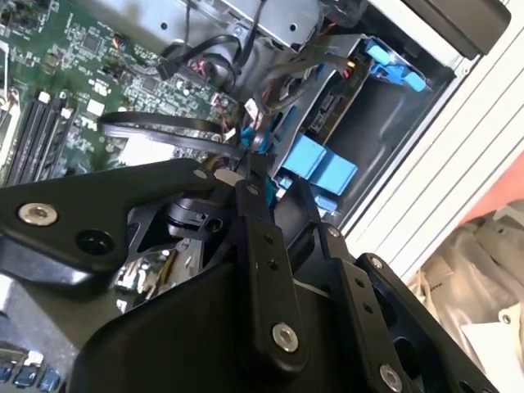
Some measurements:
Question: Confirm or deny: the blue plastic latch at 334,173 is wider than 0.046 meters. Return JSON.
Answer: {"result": false}

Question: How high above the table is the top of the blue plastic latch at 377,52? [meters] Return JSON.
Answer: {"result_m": 0.154}

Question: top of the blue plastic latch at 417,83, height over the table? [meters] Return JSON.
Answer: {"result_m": 0.156}

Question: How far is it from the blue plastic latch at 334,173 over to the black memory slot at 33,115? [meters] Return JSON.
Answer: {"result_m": 0.279}

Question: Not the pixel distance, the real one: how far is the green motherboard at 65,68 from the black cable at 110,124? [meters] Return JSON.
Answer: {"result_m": 0.173}

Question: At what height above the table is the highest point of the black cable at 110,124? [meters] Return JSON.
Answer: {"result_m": 0.194}

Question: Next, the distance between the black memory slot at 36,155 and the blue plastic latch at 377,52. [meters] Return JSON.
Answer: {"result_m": 0.316}

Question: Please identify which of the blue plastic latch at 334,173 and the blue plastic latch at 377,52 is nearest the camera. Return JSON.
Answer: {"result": "blue plastic latch at 377,52"}

